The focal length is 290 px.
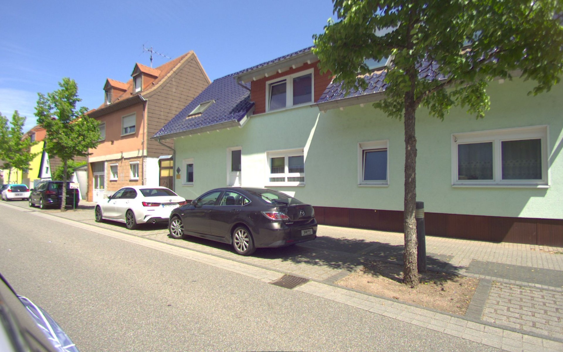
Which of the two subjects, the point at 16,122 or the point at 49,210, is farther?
the point at 16,122

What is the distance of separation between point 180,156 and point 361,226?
10.9m

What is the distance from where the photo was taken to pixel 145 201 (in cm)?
943

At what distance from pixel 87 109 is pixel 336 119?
15.0 meters

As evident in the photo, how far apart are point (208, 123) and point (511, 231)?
11618mm

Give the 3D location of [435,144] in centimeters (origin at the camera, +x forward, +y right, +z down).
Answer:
(835, 451, -84)

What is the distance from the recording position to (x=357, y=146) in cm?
978

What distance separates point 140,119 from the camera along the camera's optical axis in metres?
19.2

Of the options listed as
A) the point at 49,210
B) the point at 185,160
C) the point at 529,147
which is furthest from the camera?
the point at 49,210

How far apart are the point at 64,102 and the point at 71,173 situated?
43.5 feet

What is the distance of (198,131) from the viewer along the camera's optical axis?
14.0 metres

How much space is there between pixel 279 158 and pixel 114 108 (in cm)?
1529

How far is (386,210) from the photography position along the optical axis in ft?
30.0

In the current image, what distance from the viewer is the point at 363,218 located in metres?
9.61

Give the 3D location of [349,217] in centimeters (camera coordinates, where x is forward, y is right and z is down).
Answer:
(994, 244, 140)

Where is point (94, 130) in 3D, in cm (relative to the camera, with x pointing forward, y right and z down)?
(1687, -1053, -249)

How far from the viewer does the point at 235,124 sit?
12440 mm

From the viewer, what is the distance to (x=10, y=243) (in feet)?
23.9

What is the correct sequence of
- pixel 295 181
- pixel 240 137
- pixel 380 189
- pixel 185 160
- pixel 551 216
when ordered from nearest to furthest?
pixel 551 216, pixel 380 189, pixel 295 181, pixel 240 137, pixel 185 160

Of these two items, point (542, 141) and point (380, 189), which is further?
point (380, 189)

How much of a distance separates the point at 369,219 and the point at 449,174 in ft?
8.73

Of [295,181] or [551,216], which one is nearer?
[551,216]

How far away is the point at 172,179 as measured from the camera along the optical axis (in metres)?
16.5
